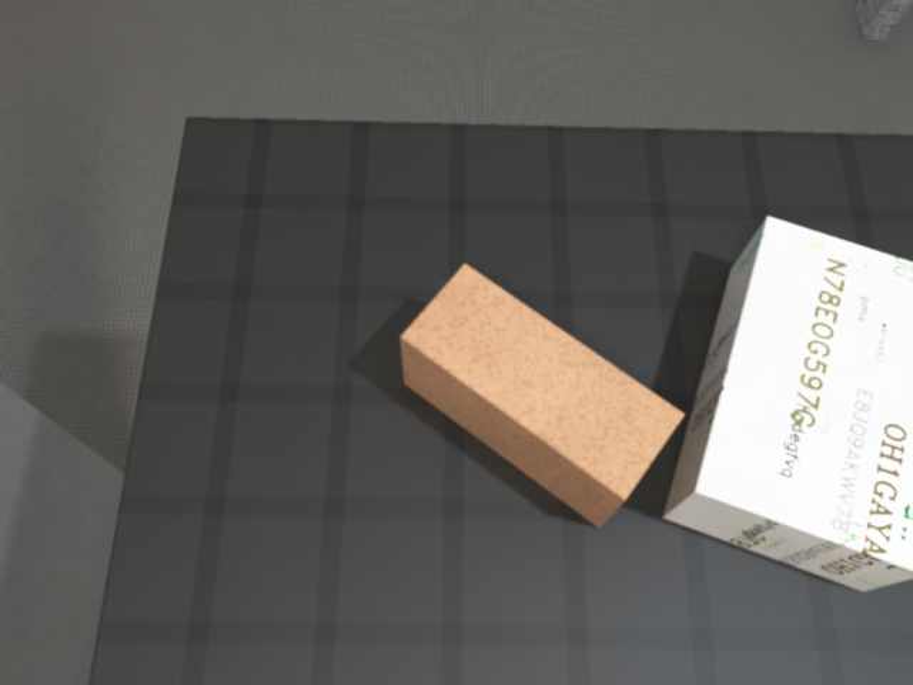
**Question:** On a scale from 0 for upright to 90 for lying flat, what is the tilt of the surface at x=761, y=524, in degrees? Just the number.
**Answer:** 0

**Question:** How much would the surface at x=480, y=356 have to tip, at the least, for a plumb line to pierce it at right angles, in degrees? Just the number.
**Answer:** 0

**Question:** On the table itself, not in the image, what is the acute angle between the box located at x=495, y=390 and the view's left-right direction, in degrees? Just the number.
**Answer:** 38

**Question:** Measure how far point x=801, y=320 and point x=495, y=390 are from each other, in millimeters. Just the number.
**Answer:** 139

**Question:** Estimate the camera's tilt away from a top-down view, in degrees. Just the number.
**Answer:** 23

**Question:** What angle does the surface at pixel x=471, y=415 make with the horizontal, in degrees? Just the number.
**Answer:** 90

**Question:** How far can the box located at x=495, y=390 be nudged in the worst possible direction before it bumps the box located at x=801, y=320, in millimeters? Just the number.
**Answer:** 13

